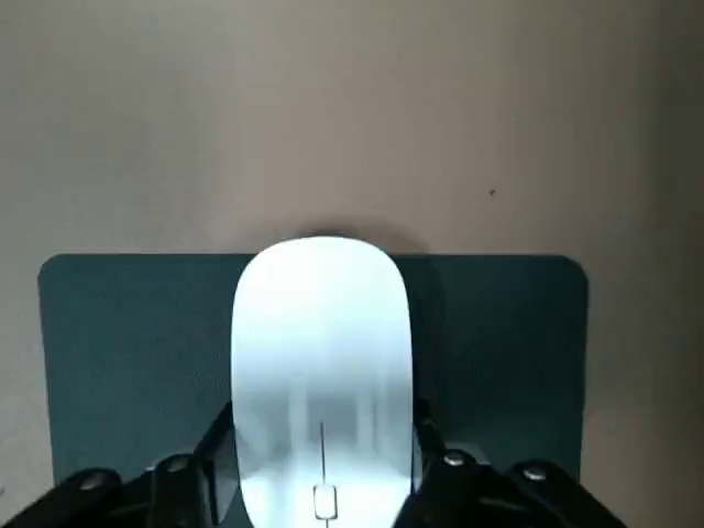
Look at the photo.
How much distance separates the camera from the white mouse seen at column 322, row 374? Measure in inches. 5.3in
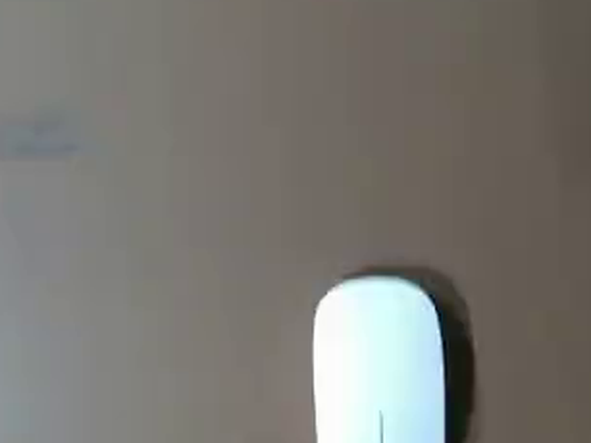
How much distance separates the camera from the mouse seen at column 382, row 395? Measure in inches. 12.9in
